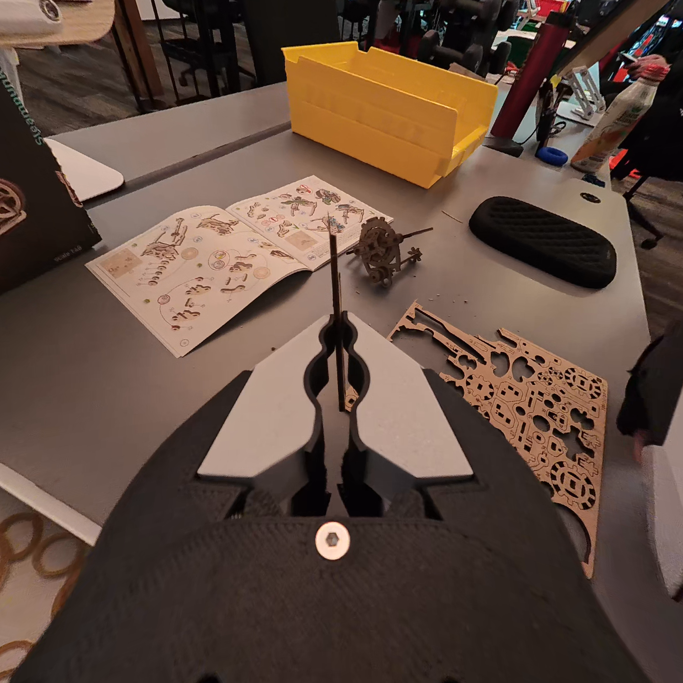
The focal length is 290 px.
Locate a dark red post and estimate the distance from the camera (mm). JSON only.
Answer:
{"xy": [524, 74], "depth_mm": 654}

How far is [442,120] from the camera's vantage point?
0.366m

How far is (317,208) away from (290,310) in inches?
6.88

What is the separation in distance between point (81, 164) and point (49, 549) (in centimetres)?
41.0

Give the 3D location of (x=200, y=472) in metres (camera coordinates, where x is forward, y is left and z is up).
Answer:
(0.065, 0.032, -0.030)

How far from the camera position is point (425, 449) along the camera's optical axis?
7.0cm

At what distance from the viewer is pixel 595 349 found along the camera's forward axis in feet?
0.932

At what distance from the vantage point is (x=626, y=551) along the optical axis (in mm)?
180

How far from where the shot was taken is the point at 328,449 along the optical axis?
19.2cm

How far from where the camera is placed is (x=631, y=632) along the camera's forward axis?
15.6 cm

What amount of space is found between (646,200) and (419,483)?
12.014 feet

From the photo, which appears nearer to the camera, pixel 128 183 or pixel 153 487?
pixel 153 487

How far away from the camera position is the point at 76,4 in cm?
24.0

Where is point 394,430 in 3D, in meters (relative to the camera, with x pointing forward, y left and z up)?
(0.075, -0.014, -0.023)

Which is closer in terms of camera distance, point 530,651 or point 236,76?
point 530,651

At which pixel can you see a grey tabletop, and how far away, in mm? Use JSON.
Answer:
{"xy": [111, 369], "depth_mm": 203}

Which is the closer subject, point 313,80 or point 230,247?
point 230,247

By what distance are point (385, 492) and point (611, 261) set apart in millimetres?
451

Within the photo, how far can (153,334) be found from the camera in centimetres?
22.5
